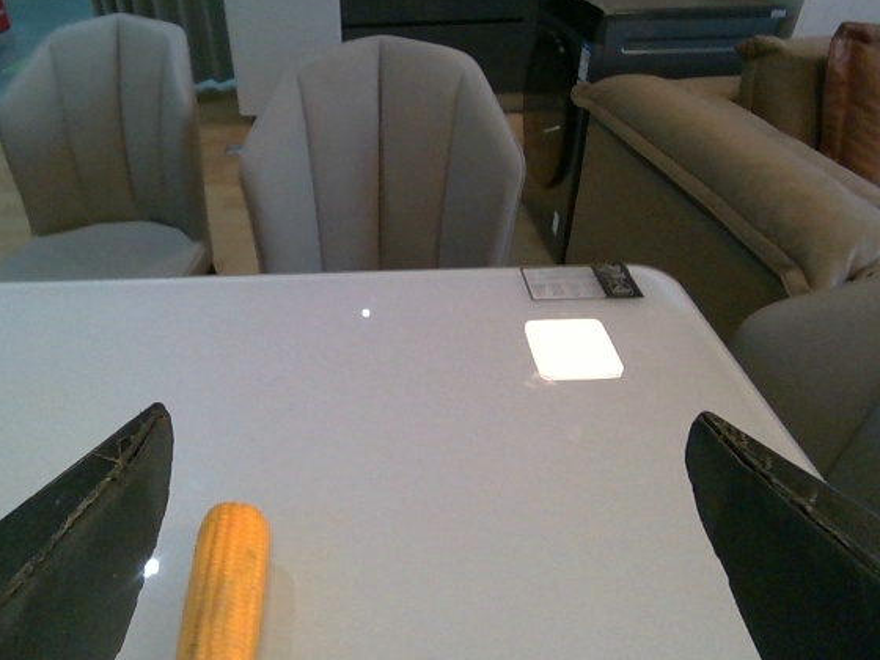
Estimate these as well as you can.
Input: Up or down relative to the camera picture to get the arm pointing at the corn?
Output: down
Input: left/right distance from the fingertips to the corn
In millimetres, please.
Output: left: 104
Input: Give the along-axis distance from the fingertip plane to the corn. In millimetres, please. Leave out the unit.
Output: 167
